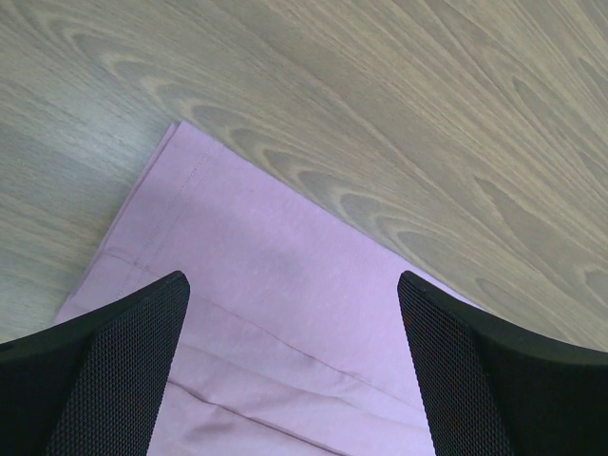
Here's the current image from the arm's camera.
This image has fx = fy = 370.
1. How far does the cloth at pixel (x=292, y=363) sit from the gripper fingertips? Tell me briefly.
Distance from the fingertips to the cloth: 132 mm.
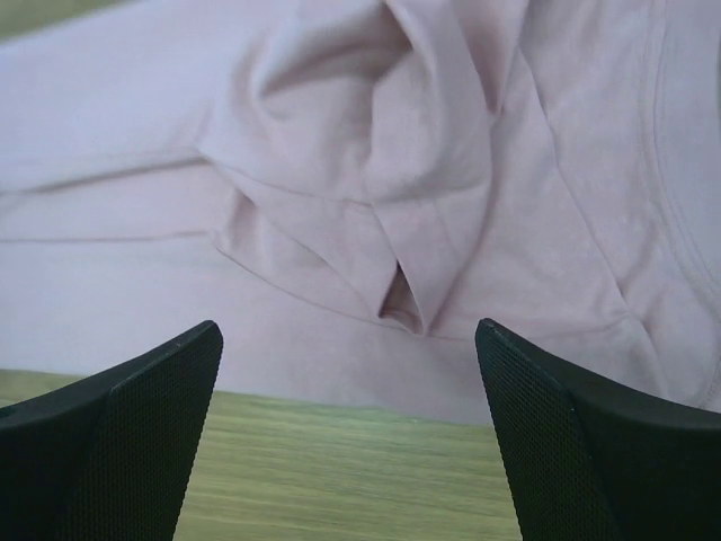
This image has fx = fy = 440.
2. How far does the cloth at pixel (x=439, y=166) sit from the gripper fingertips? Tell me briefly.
Distance from the fingertips to the cloth: 108 mm.
